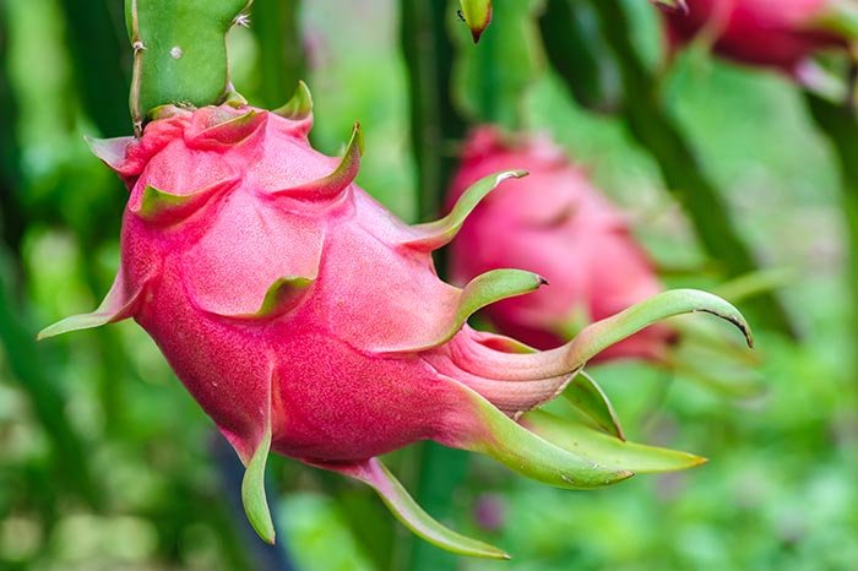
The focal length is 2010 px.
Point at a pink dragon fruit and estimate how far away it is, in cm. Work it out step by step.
Position in the image: (340, 314)
Edges: (94, 147), (688, 466)
Size in the image = sqrt((688 - 94)^2 + (466 - 147)^2) = 674 px
True size: about 16.0 cm
Depth = focal length * true size / size in the image = 2010 * 16.0 / 674 = 47.7 cm
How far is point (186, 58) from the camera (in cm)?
50.7
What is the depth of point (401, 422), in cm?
47.7
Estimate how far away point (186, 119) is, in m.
0.501
